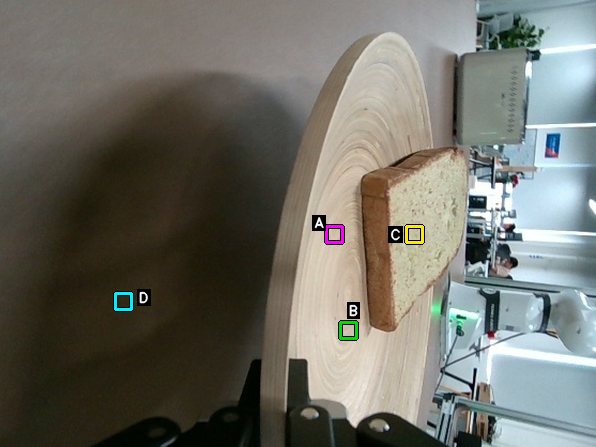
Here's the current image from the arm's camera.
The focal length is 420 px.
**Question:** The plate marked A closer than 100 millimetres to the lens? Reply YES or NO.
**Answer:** NO

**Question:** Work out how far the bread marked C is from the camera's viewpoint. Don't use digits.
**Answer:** two hundred eighty-six millimetres

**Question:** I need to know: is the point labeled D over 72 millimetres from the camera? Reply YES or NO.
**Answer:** YES

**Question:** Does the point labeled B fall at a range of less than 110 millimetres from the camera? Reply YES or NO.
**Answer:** NO

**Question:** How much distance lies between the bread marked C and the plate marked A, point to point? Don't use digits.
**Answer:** ninety-one millimetres

